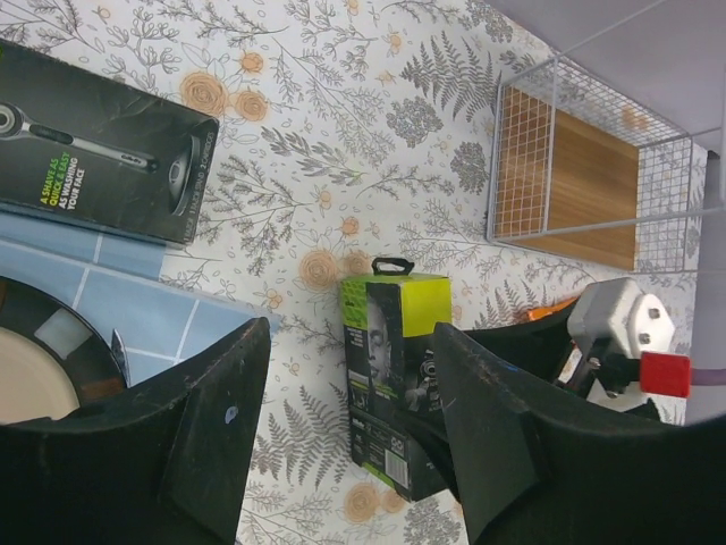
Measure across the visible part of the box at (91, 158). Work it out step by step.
Physical span ≈ 9.9 cm
Edges: (77, 224), (110, 80)
Apparent span = √((110 − 77)² + (224 − 80)²) = 148 px
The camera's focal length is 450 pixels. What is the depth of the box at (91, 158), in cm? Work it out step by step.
Distance = focal length × physical span ÷ apparent span = 450 × 9.9 ÷ 148 = 30.1 cm
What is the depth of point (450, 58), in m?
0.51
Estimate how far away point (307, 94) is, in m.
0.42
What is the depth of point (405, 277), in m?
0.38
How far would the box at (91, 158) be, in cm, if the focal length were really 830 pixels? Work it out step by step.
Distance = focal length × physical span ÷ apparent span = 830 × 9.9 ÷ 148 = 55.5 cm
